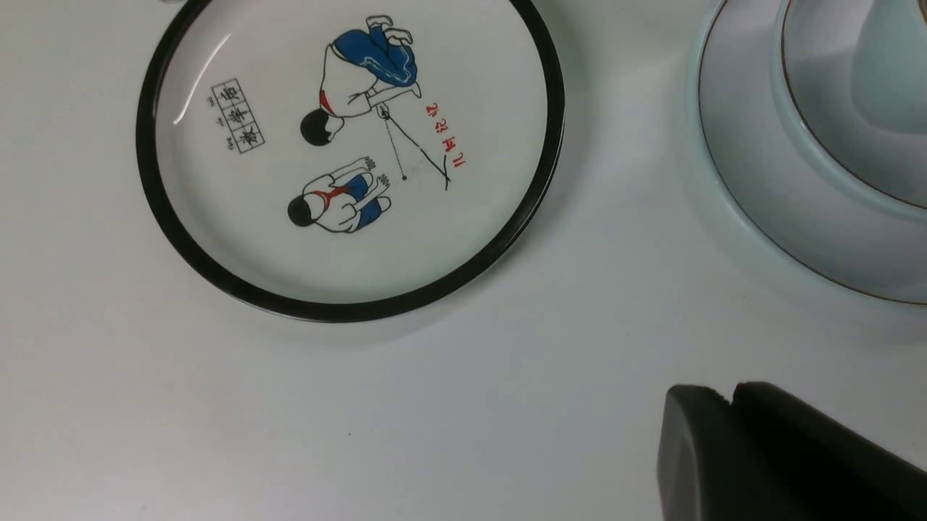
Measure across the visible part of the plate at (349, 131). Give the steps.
Real size ≈ 18.1 cm
Edge pixels: (138, 161), (556, 161)
Size in pixels = 556 - 138 = 418 px
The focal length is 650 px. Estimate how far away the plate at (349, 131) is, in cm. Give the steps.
Depth = focal length × real size / size in pixels = 650 × 18.1 / 418 = 28.1 cm
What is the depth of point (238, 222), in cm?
29.5
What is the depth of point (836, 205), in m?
0.278
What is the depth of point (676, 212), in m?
0.295
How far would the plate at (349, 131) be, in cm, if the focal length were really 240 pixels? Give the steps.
Depth = focal length × real size / size in pixels = 240 × 18.1 / 418 = 10.4 cm
